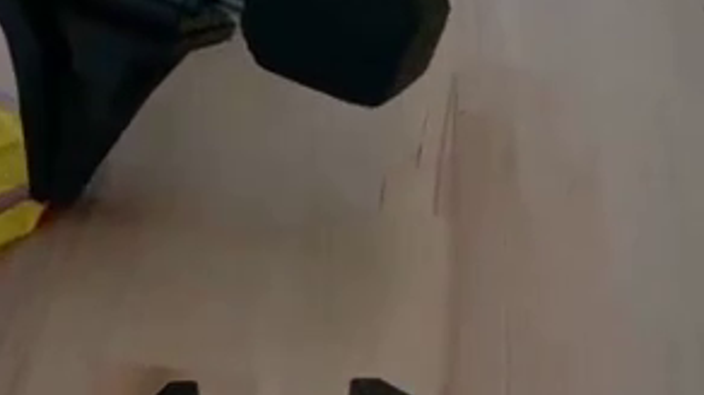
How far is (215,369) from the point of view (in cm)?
21.1

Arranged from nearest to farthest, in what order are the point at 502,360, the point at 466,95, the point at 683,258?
the point at 502,360, the point at 683,258, the point at 466,95

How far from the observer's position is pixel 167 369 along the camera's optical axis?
210 millimetres

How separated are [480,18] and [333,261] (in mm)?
131

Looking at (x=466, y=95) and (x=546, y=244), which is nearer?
(x=546, y=244)

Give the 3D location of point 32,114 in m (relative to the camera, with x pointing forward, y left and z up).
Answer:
(0.231, 0.098, 0.026)

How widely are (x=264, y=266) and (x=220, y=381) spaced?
0.136 ft

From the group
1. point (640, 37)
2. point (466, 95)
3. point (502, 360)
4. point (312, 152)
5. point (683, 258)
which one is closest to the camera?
point (502, 360)

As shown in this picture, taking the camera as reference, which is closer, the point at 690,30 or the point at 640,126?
the point at 640,126

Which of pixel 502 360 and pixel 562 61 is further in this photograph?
pixel 562 61

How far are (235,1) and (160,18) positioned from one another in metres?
0.02

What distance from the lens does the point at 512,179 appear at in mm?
262

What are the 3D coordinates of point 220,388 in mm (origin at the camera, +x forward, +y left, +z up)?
(207, 35, -52)

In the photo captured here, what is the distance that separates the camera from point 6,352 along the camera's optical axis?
211mm

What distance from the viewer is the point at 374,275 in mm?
234

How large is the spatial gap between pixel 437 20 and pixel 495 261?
7.6 cm

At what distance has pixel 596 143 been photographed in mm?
274

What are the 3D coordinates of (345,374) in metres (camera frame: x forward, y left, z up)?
(0.211, 0.002, -0.048)

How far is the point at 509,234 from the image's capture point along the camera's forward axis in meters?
0.25

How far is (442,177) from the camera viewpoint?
0.862 feet

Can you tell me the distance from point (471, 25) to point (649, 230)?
109 millimetres

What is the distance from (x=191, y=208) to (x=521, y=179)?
105 millimetres

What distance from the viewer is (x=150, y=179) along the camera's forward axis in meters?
0.26
